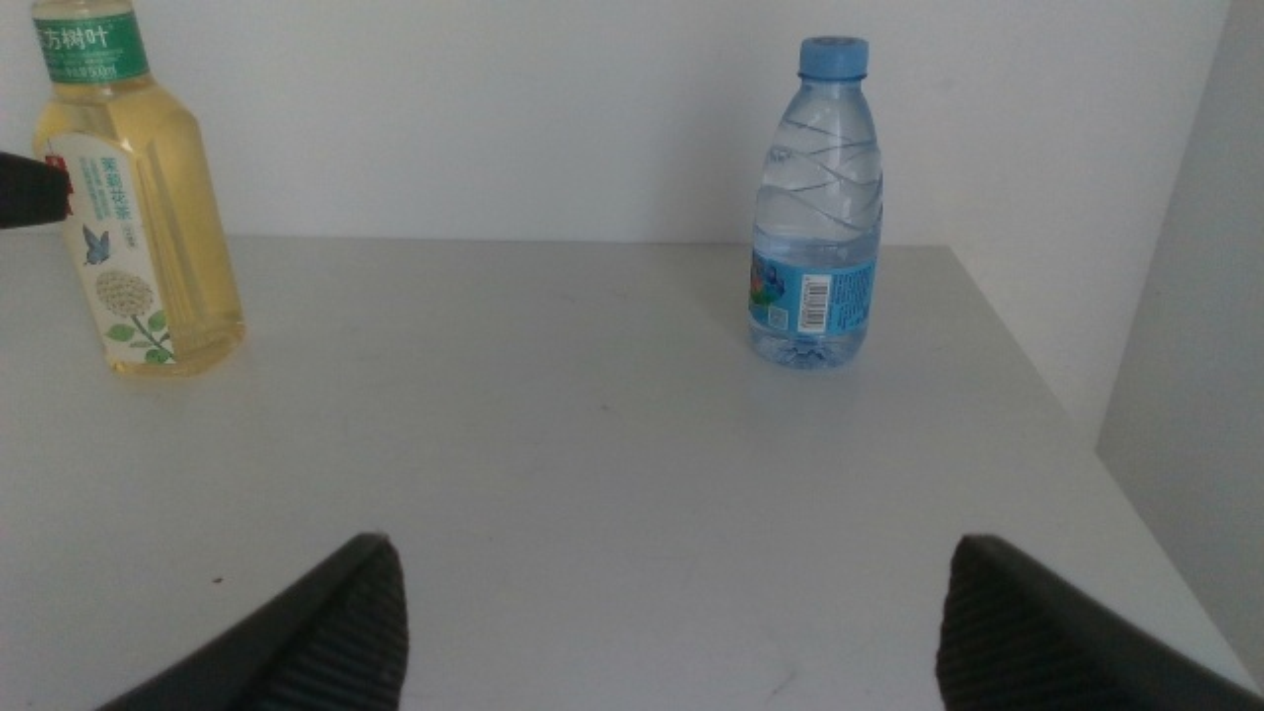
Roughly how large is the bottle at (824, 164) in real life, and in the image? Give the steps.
True size ≈ 16.7 cm
Endpoints: (799, 368), (840, 39)
Size in pixels = sqrt((840 - 799)^2 + (368 - 39)^2) = 332 px
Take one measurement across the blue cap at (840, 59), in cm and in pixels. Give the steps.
True size ≈ 3.0 cm
Endpoints: (800, 59), (866, 59)
Size in pixels = 866 - 800 = 66 px
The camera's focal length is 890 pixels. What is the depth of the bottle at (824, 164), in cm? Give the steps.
Distance from the camera = focal length * true size / size in pixels = 890 * 16.7 / 332 = 44.8 cm
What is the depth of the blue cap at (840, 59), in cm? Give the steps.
Distance from the camera = focal length * true size / size in pixels = 890 * 3.0 / 66 = 40.5 cm
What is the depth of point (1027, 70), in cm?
58.5
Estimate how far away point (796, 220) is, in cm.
44.8
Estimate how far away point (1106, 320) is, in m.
0.678
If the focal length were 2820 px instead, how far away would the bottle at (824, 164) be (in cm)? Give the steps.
Distance from the camera = focal length * true size / size in pixels = 2820 * 16.7 / 332 = 141.8 cm
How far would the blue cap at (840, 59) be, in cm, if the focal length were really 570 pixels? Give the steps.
Distance from the camera = focal length * true size / size in pixels = 570 * 3.0 / 66 = 25.9 cm
